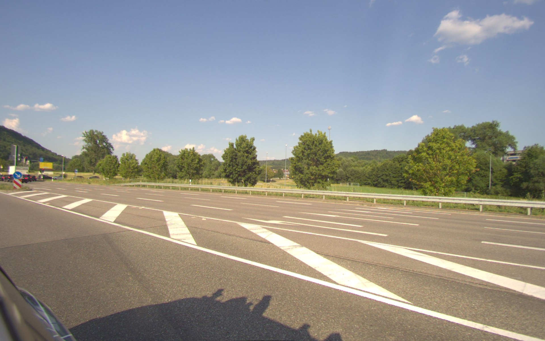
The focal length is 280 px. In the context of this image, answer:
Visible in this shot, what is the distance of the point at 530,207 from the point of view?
57.4ft

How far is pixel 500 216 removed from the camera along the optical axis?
1280 cm

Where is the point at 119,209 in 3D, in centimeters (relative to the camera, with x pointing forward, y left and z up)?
(982, 516, -134)

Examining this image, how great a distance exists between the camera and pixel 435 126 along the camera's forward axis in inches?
1099

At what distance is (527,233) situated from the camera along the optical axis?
792 centimetres

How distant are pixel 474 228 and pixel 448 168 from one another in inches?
846

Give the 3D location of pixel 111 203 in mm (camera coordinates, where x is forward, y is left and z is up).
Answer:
(11566, 6388, -1333)

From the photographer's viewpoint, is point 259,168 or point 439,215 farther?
point 259,168

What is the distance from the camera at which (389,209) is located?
550 inches

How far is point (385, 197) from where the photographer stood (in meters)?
20.9

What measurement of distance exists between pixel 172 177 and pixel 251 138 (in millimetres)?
13984

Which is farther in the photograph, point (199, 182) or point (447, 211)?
point (199, 182)

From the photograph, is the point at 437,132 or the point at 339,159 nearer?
the point at 437,132

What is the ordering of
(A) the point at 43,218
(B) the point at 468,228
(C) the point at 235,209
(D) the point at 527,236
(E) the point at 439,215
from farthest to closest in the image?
(E) the point at 439,215, (C) the point at 235,209, (B) the point at 468,228, (A) the point at 43,218, (D) the point at 527,236

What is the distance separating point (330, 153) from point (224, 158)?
701 inches

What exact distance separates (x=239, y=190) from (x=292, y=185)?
5444 mm

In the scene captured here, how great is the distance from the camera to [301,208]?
12.7 meters

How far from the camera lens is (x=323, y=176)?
3773 centimetres

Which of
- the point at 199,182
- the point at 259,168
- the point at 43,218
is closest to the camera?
the point at 43,218

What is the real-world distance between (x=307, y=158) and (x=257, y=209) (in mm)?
26920

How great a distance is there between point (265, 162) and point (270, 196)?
1064 inches

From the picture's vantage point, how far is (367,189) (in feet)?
79.0

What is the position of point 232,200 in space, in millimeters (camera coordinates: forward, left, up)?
(16077, 2038, -1684)
